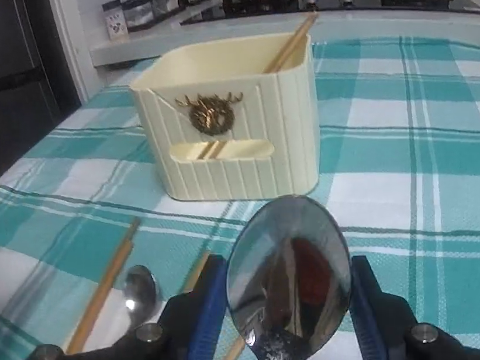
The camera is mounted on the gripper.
Q: How broad is the cream utensil holder at column 211, row 85? Answer in m. No need to be exact. Just the number.
A: 0.15
Q: Which of the large spoon at column 290, row 259 and the cream utensil holder at column 211, row 85 is the camera farther from?
A: cream utensil holder
